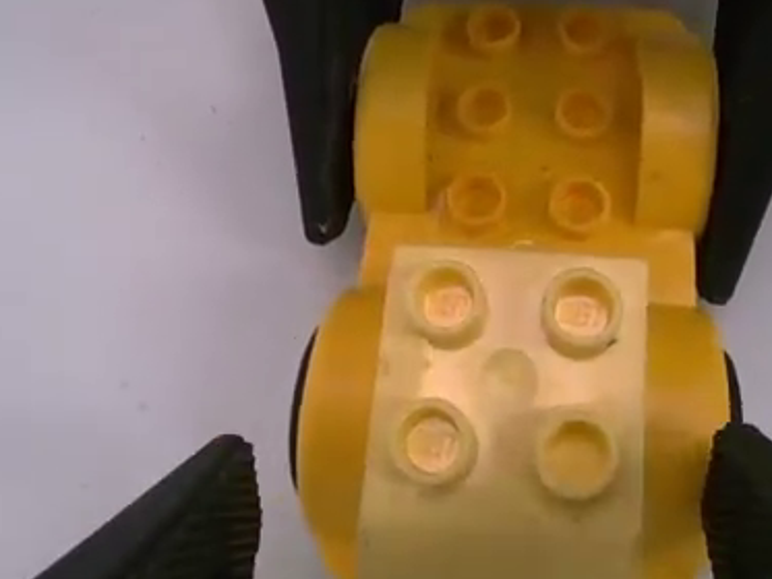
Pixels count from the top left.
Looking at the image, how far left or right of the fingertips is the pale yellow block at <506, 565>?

right by 0.1 inches

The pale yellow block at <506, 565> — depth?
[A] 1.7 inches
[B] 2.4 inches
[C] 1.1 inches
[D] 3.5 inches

D

